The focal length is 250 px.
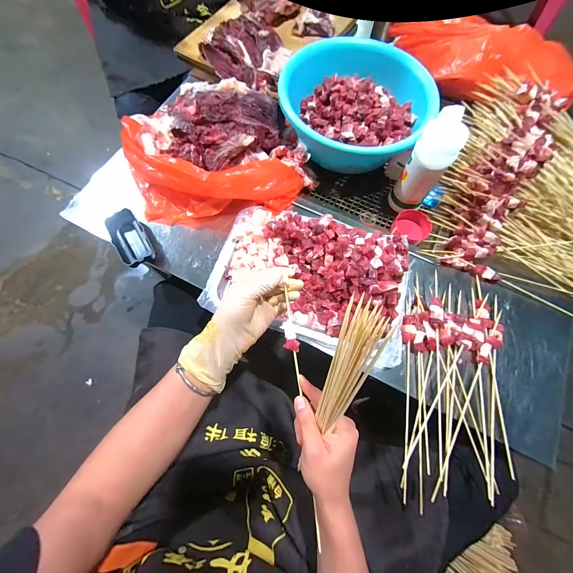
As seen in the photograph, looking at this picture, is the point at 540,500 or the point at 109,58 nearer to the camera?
the point at 109,58

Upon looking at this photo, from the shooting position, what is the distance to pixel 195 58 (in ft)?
1.966

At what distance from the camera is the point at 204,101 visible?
1.398 feet

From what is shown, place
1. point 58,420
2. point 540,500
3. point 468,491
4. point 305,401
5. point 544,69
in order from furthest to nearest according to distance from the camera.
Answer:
point 540,500 → point 58,420 → point 544,69 → point 468,491 → point 305,401

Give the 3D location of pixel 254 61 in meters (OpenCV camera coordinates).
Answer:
(-0.067, -0.470, 0.530)

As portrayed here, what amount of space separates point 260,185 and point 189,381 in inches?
12.76

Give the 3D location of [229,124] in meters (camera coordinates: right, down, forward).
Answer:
(-0.098, -0.278, 0.434)

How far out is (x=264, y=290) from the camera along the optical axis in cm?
31.0

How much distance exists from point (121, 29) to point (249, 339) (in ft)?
3.129

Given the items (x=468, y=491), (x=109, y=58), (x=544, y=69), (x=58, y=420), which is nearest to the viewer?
(x=468, y=491)

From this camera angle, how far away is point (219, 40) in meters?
0.519

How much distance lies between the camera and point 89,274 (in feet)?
3.395

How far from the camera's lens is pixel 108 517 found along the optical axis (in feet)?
0.770

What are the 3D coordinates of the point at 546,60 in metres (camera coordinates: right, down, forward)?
(0.504, -0.438, 0.492)

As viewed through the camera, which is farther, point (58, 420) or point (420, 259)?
point (58, 420)

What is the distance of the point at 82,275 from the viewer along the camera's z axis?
1040mm

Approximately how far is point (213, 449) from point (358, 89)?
686 mm

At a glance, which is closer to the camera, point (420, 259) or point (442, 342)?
point (442, 342)

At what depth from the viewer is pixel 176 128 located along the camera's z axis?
0.436 m

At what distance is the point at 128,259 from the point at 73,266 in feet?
2.775

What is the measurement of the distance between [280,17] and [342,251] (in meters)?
0.659

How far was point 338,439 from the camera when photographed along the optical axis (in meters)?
0.268

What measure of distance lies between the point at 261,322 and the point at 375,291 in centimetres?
17.6
